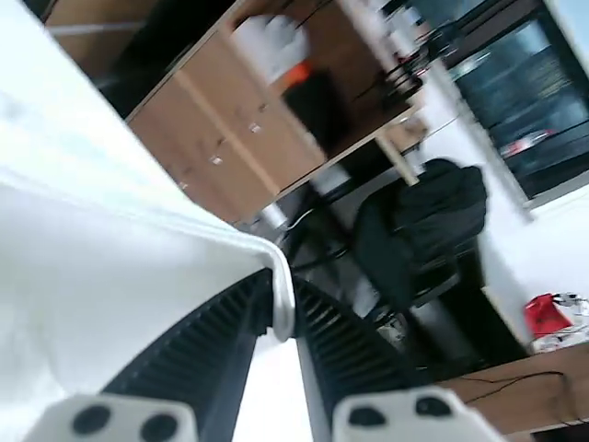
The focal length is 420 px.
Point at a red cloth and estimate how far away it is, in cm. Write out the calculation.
Location: (545, 319)
Edges: (533, 299), (554, 332)
Apparent size = sqrt((554 - 533)**2 + (332 - 299)**2) = 39 px
True size ~ 21.0 cm
Distance = focal length * true size / apparent size = 420 * 21.0 / 39 = 226.2 cm
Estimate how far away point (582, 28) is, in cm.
210.4
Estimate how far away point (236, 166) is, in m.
1.526
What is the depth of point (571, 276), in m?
2.411
